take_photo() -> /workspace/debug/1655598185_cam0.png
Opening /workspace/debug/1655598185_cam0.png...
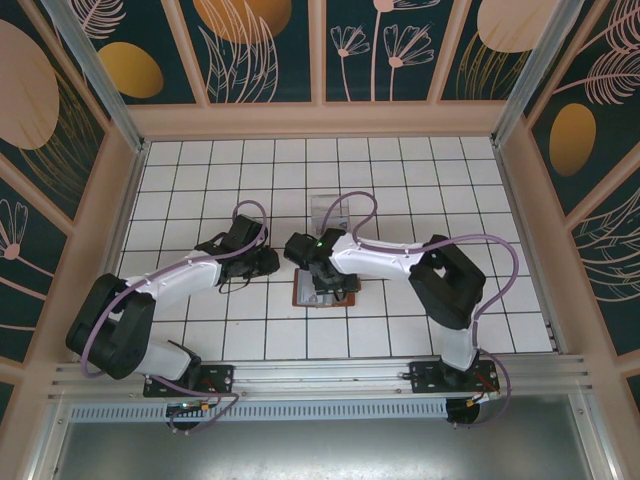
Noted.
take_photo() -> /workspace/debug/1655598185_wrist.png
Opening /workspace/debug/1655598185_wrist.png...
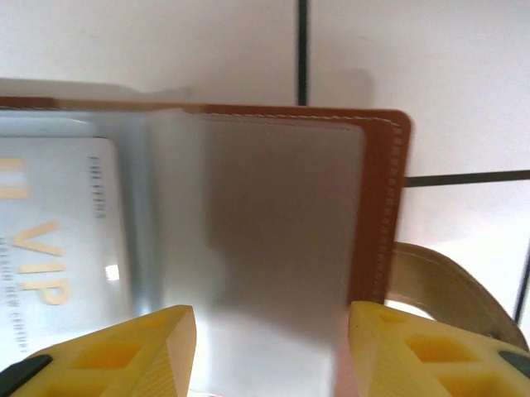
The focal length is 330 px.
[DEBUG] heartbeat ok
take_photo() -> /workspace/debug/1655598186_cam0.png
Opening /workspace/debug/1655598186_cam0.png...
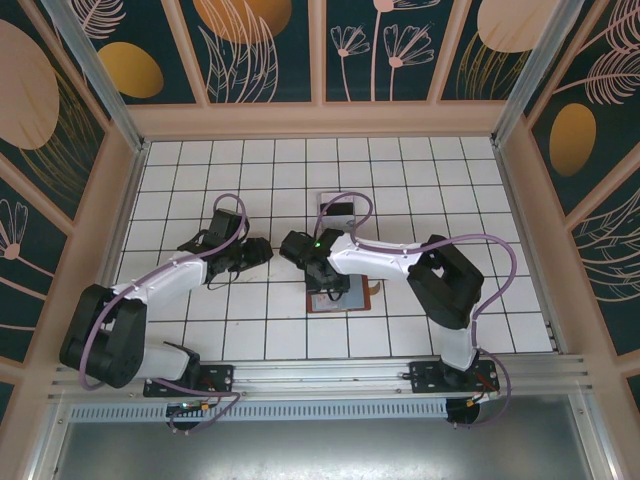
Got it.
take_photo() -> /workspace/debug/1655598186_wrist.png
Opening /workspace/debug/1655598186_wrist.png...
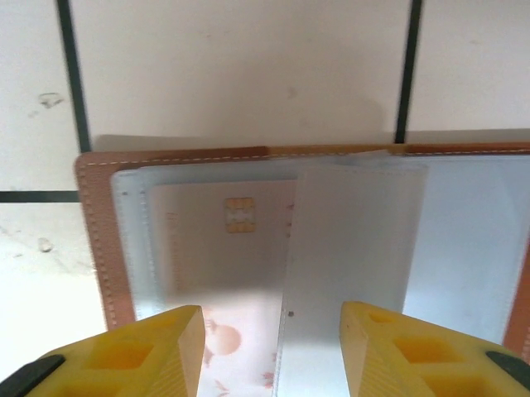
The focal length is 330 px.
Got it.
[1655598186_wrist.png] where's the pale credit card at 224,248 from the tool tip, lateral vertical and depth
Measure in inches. left 0.6 inches, then up 0.5 inches, then forward 0.7 inches
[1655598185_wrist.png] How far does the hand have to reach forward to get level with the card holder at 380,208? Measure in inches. 0.7 inches
